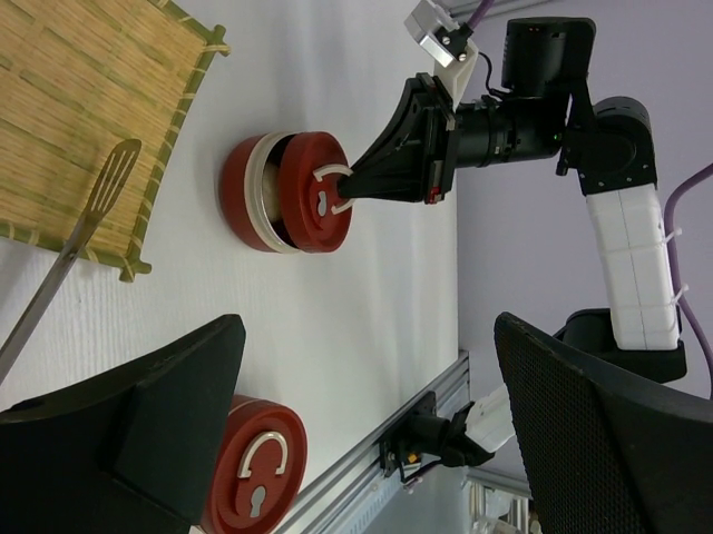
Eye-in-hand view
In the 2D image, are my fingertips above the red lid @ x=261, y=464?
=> yes
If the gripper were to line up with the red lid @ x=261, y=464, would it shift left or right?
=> left
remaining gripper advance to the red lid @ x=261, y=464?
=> 2.8 cm
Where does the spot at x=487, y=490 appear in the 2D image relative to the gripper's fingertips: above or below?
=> below
